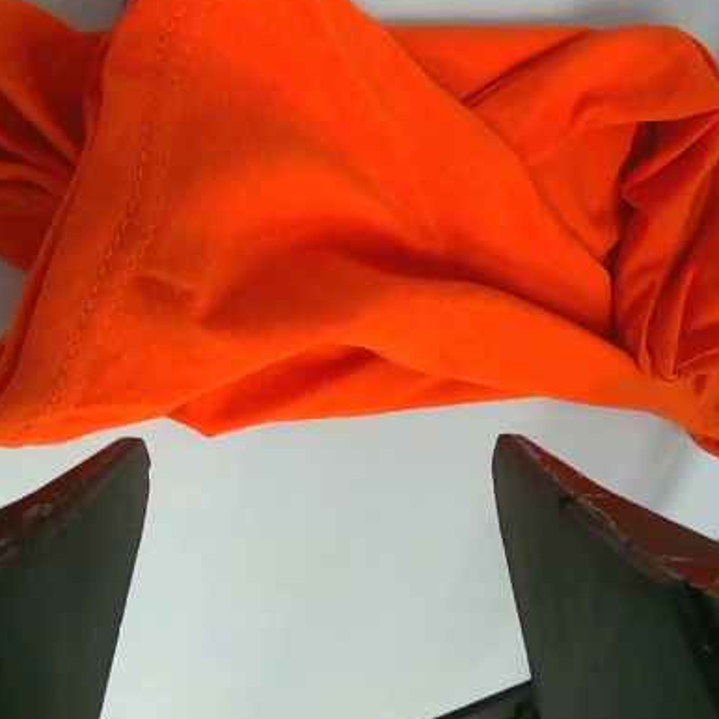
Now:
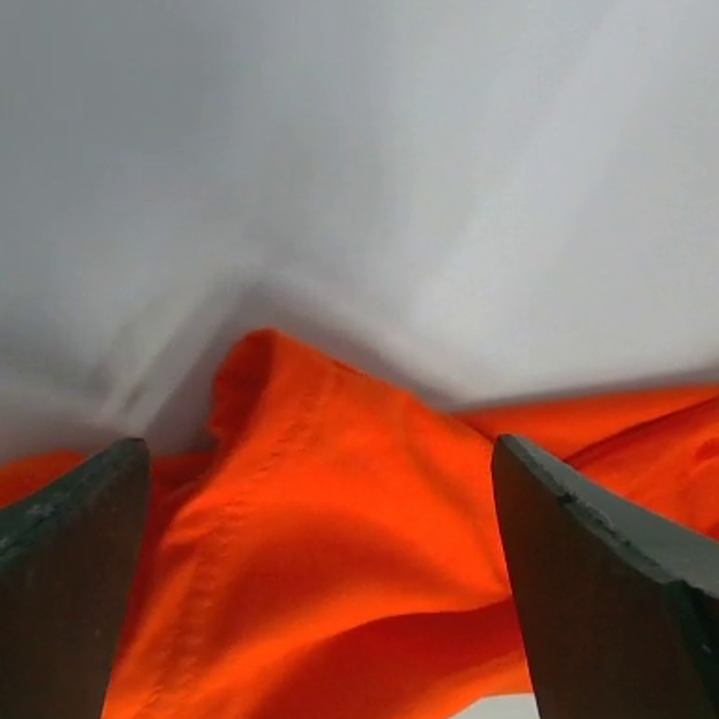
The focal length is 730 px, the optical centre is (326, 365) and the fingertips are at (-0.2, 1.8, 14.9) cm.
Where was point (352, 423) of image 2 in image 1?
out of view
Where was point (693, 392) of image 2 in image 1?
[559, 31]
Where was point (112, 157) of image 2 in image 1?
out of view
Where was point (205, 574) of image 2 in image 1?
[155, 100]
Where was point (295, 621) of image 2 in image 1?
[253, 177]
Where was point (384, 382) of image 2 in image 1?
out of view
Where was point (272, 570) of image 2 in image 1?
[219, 116]
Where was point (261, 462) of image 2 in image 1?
out of view
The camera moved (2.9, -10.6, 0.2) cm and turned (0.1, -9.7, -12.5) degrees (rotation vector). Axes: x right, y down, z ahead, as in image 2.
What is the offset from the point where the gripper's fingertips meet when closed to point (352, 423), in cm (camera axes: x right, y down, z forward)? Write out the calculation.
Match in image 1: out of view, so can't triangulate
Depth by eye ≈ 16.6 cm
Right of the camera = (x - centre x) * depth / focal length = (352 - 326) * 16.6 / 730 = 0.6 cm
Down from the camera = (y - centre y) * depth / focal length = (423 - 365) * 16.6 / 730 = 1.3 cm
Offset = (right, down, depth) - fingertips = (0.6, 1.3, 16.6) - (-0.2, 1.8, 14.9) = (0.8, -0.5, 1.7) cm
Would closing now pinch that exact spot? maybe
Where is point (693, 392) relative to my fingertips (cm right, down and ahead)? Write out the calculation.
Match in image 1: (559, 31)
Lens distortion: small
With the camera's turn undone = (559, 31) rotated by (-0.1, 9.7, 12.5) degrees = (778, 82)
Disparity in y = 82 - 392 = -310 px
Pixels from centre = 82 - 365 = -283 px
Depth = (focal length * move down - pixels from centre * move ahead) / disparity = (730 * (-10.6) - (-283) * 0.2) / (-310) = (-7738 - (-56.6)) / (-310) = -7681.4 / (-310) = 24.8 cm
Right of the camera = (x - centre x) * depth / focal length = (693 - 326) * 24.8 / 730 = 12.5 cm
Down from the camera = (y - centre y) * depth / focal length = (392 - 365) * 24.8 / 730 = 0.9 cm
Offset = (right, down, depth) - fingertips = (12.5, 0.9, 24.8) - (-0.2, 1.8, 14.9) = (12.7, -0.9, 9.9) cm
Would closing now pinch that exact spot? no
